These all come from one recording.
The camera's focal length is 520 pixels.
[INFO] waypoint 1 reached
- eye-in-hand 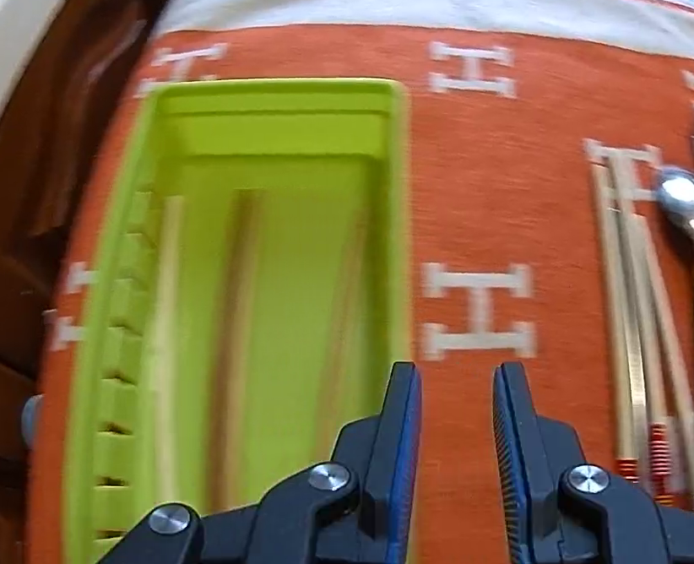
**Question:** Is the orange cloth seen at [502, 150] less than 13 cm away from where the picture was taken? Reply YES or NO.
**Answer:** NO

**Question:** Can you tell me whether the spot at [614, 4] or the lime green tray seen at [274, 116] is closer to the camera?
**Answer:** lime green tray seen at [274, 116]

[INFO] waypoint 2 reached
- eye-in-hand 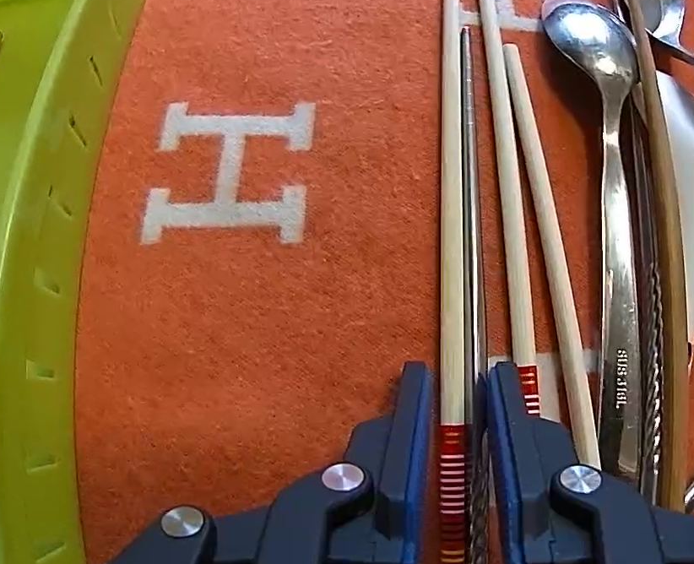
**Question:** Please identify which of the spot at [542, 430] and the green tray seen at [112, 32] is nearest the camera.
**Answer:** spot at [542, 430]

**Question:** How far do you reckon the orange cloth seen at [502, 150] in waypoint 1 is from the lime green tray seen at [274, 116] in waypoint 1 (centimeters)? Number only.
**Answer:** 11.6

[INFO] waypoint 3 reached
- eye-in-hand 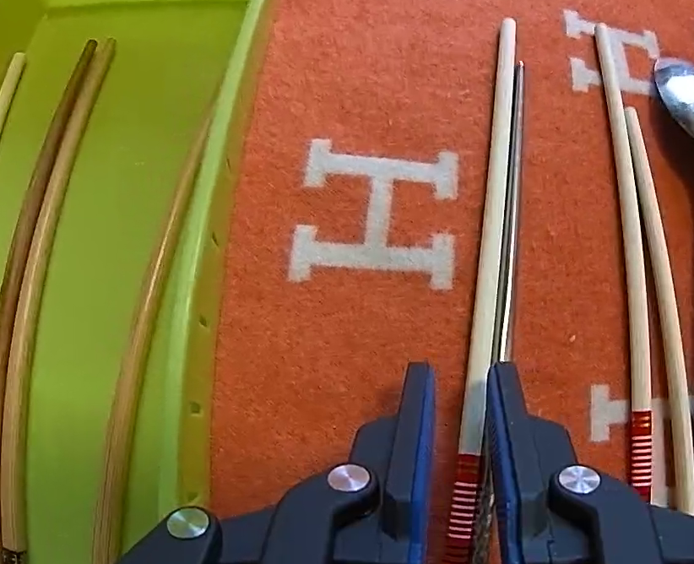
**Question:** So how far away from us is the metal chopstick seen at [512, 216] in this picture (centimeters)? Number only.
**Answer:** 14.7

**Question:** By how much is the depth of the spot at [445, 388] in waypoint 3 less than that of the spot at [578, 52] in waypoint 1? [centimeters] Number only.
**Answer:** 14.8

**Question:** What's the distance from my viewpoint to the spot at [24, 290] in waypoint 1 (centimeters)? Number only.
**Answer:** 26.7

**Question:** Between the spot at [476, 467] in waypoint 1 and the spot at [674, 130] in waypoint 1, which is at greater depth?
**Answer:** spot at [674, 130] in waypoint 1

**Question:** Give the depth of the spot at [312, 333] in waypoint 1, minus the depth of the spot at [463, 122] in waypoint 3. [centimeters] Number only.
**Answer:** 5.9

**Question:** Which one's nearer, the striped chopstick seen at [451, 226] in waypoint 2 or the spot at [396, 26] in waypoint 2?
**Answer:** striped chopstick seen at [451, 226] in waypoint 2

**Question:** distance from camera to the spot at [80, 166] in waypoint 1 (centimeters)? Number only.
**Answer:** 33.1

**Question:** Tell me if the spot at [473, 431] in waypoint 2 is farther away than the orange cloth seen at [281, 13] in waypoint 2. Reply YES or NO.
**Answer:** NO

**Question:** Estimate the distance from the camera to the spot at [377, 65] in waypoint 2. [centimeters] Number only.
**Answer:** 15.4

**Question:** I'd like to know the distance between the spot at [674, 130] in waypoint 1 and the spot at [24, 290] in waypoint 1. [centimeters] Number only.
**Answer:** 40.1

